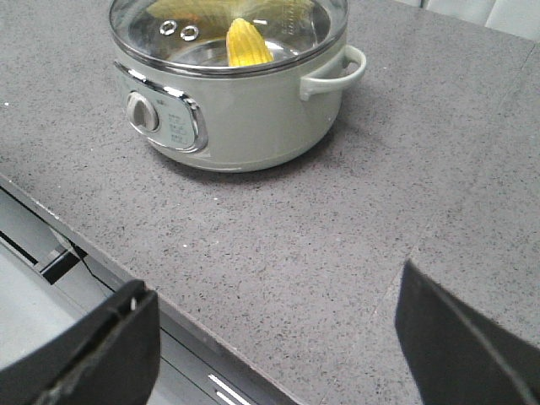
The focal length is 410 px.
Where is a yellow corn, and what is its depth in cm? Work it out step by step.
Pixel: (246, 46)
Edges: (226, 44), (263, 38)
Apparent size = √((263 − 226)² + (44 − 38)²) = 37 px
Real size ≈ 4.3 cm
Depth = focal length × real size ÷ apparent size = 410 × 4.3 ÷ 37 = 47.6 cm
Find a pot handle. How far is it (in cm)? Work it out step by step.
Pixel: (312, 84)
Edges: (302, 99), (364, 54)
Apparent size = √((364 − 302)² + (99 − 54)²) = 77 px
Real size ≈ 7.1 cm
Depth = focal length × real size ÷ apparent size = 410 × 7.1 ÷ 77 = 37.8 cm
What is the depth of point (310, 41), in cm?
48.2
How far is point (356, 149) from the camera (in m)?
0.483
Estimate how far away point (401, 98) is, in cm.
54.6
